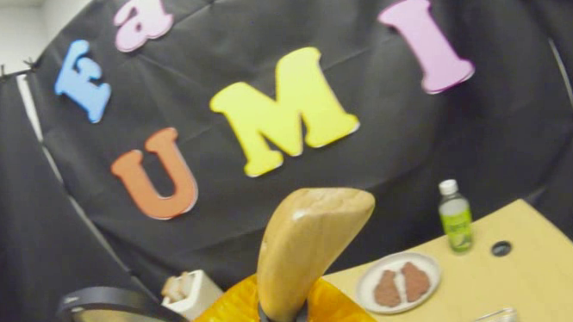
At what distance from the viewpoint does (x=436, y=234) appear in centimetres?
74.8

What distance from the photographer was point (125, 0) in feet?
2.259

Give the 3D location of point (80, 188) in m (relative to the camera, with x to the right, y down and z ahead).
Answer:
(-0.755, 0.115, 0.804)

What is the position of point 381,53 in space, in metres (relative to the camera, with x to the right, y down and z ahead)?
(0.259, -0.328, 0.665)

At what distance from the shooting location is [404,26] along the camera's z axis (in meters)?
0.623

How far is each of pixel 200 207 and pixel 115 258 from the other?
47.2 centimetres

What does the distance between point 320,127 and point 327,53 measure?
0.235 meters

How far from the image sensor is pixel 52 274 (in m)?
0.705

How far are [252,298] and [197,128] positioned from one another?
0.748m

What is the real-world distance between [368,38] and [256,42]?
0.313 meters

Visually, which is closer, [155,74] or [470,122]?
[470,122]

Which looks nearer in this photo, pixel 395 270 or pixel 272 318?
pixel 272 318

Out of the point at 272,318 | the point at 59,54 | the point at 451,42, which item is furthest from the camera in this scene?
the point at 59,54

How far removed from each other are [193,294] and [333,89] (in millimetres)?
728

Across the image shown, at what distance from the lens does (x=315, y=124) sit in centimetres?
74.9

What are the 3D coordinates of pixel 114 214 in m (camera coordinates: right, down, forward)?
(-0.619, 0.220, 0.839)

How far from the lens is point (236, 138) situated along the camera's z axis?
2.592ft

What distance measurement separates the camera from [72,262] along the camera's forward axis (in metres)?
0.746

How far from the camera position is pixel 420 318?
1.405 ft

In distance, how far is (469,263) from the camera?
494 mm

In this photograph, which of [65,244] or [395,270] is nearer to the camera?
[395,270]

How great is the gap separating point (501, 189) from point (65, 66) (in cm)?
159.6

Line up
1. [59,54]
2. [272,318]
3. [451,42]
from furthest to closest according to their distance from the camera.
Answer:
1. [59,54]
2. [451,42]
3. [272,318]
